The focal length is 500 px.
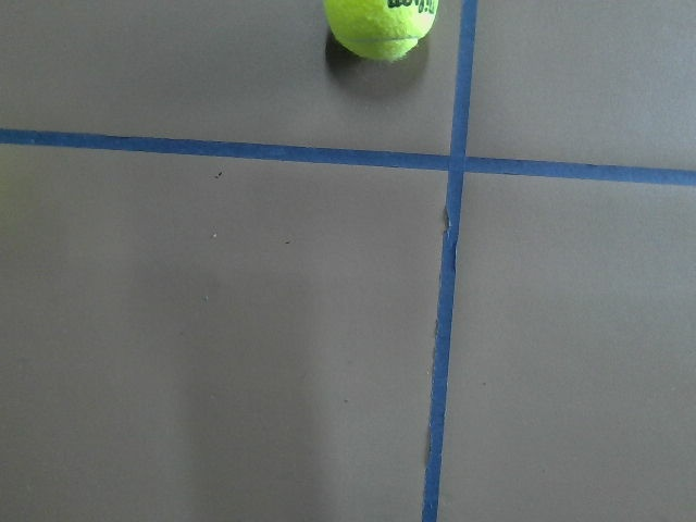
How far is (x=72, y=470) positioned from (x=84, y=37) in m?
0.299

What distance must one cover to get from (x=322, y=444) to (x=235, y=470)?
0.209 feet

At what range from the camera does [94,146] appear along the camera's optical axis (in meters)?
0.341

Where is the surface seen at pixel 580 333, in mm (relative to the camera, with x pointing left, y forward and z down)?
(-156, 341, 50)

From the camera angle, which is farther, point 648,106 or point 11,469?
point 11,469

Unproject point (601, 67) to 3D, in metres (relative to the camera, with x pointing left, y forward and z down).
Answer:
(-0.167, 0.332, -0.127)

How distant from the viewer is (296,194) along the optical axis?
34.0 centimetres

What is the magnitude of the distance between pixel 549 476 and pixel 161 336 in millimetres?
285

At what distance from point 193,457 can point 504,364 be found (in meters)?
0.225

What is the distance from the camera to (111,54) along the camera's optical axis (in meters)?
0.338

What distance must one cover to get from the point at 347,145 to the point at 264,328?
0.450 ft

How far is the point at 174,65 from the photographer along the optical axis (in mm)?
338

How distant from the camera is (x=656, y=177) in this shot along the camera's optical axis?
0.334m

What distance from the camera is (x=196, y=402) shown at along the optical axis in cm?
34.9

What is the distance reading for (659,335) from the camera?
34.0 centimetres

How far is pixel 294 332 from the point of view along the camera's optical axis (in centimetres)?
34.5

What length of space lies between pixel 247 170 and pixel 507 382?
22.8 cm

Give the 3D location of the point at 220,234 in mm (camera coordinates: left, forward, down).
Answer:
(88, 343, -17)

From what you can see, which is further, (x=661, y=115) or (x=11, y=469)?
(x=11, y=469)

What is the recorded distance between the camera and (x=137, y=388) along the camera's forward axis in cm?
35.0
